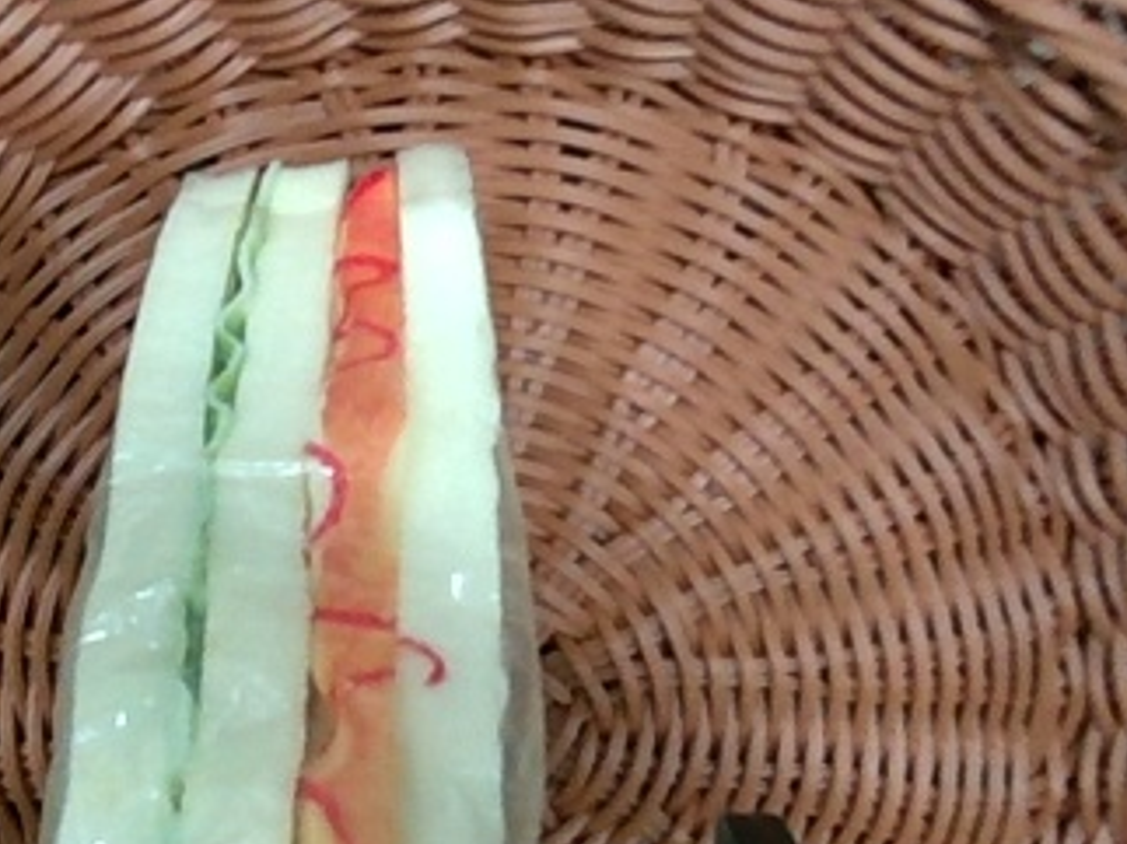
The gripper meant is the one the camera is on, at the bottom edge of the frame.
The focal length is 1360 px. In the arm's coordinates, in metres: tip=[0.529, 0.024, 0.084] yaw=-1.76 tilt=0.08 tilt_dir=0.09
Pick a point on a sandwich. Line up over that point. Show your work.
Sandwich: pixel (313, 698)
Going straight down, the gripper lands at: (325, 834)
Error right in the picture ≈ 0.000 m
Error up in the picture ≈ 0.020 m
Picture right, in the arm's axes = (cos(yaw), sin(yaw)) = (cos(-1.76), sin(-1.76)) = (-0.188, -0.982)
Picture up, in the arm's axes = (-sin(yaw), cos(yaw)) = (0.982, -0.188)
Move = error right × picture right + error up × picture up = 0.000 × (-0.188, -0.982) + 0.020 × (0.982, -0.188) = (0.020, -0.004) m
Goal = tip + move = (0.529, 0.024) + (0.020, -0.004) = (0.549, 0.020) m
Length of the move = √(0.020² + (-0.004)²) = 0.02040 m
Lined up before moving (within 0.02 m)? 0.02040 ≥ 0.02, so no
